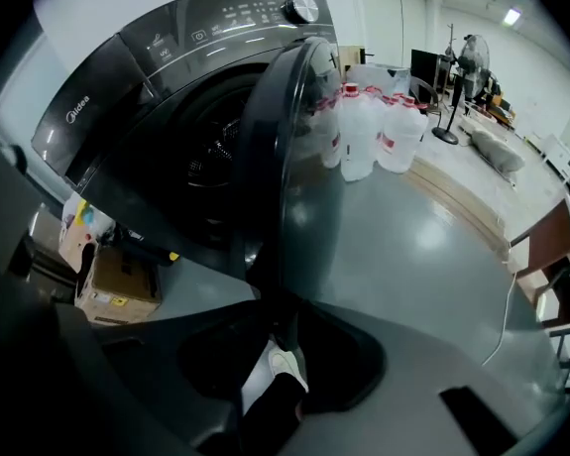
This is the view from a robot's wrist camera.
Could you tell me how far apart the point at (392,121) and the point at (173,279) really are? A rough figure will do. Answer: Best guess: 173cm.
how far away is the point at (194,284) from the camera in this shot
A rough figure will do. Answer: The camera is 78cm from the point at (194,284).
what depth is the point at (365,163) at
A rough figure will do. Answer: 77cm or so.
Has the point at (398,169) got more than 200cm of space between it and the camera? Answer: No.
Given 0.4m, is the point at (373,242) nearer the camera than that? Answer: No.
